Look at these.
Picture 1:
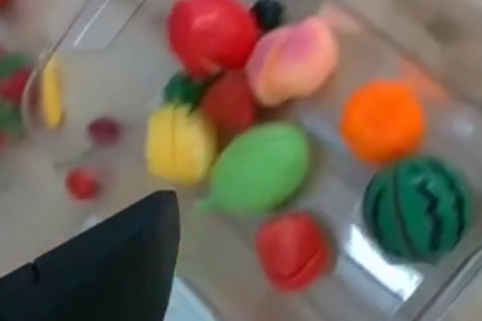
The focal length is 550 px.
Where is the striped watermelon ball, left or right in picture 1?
Right.
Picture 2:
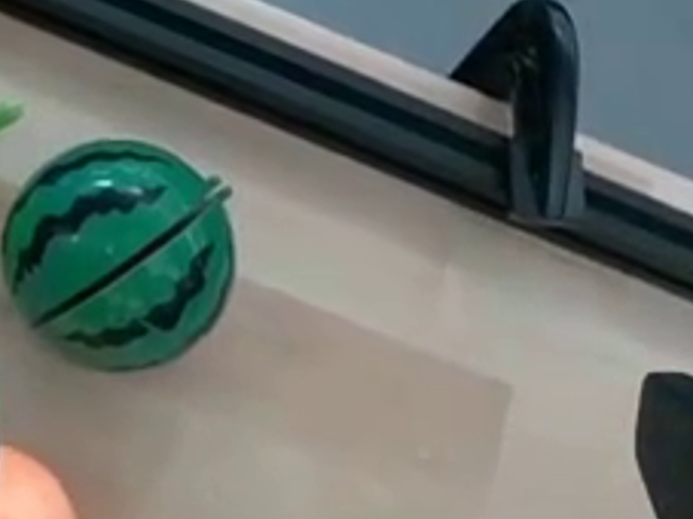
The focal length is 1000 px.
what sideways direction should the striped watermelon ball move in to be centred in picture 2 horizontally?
Right.
